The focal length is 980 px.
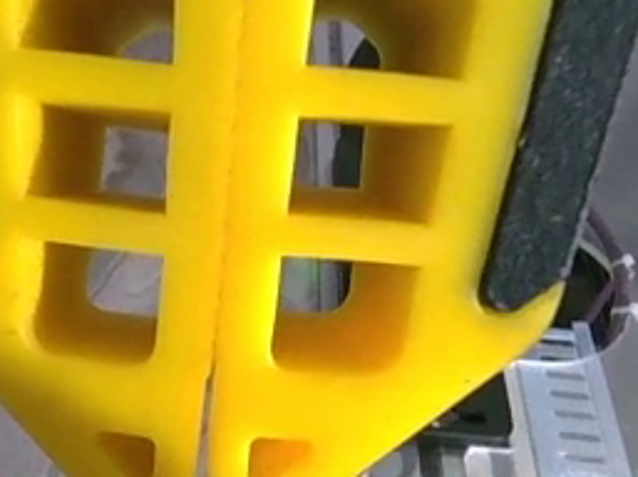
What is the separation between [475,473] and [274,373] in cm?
35.4

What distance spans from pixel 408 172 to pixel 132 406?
0.028 meters

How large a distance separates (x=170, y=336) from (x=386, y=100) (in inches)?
0.93

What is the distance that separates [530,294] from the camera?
74 millimetres

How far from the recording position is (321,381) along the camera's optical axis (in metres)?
0.077

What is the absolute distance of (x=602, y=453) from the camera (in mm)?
429

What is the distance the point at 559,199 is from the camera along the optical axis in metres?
0.071

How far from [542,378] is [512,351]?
0.393 m

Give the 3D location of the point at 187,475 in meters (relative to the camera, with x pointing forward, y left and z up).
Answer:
(0.079, 0.011, -0.020)

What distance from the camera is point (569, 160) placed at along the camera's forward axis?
0.070 m

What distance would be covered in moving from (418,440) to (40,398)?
0.355 m

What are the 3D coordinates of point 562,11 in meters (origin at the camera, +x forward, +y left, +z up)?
(0.066, -0.015, 0.014)

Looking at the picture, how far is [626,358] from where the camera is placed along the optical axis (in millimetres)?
472

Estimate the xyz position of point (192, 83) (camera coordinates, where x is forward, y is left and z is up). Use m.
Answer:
(0.066, 0.009, 0.010)

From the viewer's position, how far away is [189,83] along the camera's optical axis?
66 mm

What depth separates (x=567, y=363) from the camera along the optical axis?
464 mm

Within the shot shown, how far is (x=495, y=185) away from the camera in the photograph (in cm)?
7.1
